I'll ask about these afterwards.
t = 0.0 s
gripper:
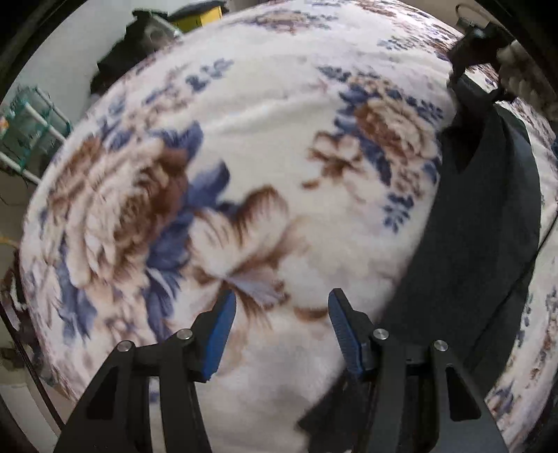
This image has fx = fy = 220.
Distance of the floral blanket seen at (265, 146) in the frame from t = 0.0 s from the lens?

7.4 inches

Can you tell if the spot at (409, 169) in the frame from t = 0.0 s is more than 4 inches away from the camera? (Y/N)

Y

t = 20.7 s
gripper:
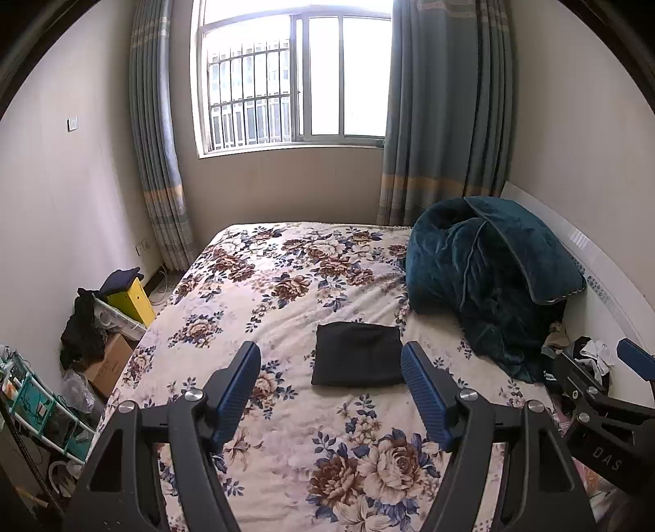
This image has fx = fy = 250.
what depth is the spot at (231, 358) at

29.7 inches

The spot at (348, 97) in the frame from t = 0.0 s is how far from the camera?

7.7 inches

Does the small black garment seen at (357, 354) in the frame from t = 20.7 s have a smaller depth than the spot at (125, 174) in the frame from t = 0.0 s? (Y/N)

N

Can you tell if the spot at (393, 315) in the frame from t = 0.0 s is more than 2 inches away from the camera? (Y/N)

Y

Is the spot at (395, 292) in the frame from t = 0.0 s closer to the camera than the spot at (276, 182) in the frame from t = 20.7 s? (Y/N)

Y

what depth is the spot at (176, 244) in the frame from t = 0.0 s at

6.7 inches

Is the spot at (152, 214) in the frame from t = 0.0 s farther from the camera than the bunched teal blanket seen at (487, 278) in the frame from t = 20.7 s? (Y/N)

N

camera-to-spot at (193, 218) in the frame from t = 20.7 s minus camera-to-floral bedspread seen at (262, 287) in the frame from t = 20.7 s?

26.4 inches

